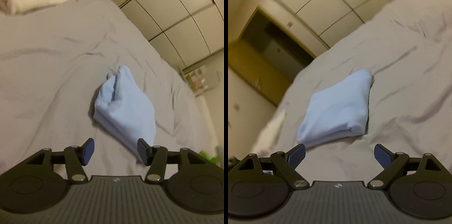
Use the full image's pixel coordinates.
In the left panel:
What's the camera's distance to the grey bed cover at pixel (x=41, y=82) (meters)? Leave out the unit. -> 0.207
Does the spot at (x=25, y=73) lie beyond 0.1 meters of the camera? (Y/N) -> Y.
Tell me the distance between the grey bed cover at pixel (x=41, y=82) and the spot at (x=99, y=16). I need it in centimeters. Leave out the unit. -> 53.5
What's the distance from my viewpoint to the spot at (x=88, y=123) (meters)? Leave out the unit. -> 0.268
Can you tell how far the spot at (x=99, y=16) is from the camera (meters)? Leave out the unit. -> 0.516
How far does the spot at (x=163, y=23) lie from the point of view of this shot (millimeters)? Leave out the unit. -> 1661
